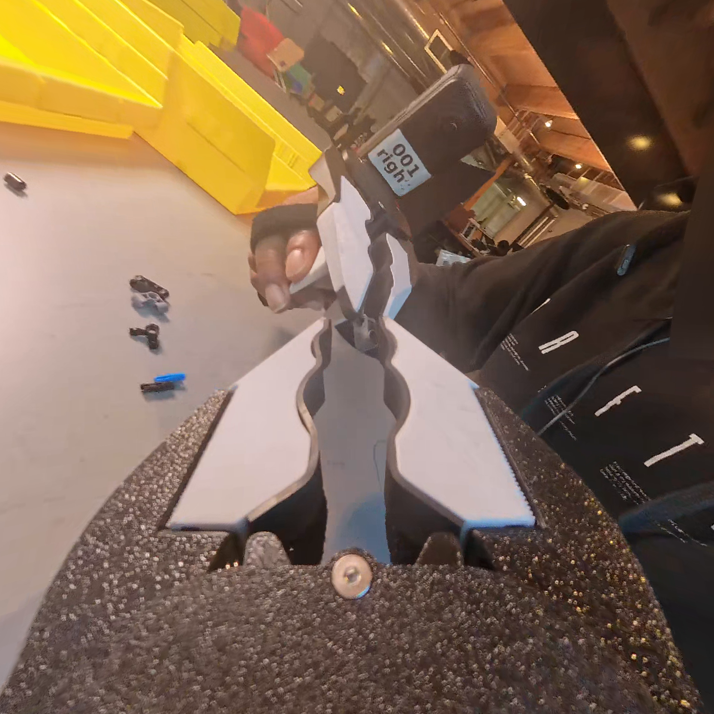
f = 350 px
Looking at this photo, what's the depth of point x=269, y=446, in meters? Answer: approx. 0.079 m
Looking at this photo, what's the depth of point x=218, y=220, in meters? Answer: approx. 0.393 m
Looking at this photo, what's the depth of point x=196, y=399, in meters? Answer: approx. 0.207 m
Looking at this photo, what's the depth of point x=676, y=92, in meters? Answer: approx. 3.228 m
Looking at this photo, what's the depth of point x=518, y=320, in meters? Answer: approx. 0.365 m
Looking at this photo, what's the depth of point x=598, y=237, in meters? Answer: approx. 0.336 m
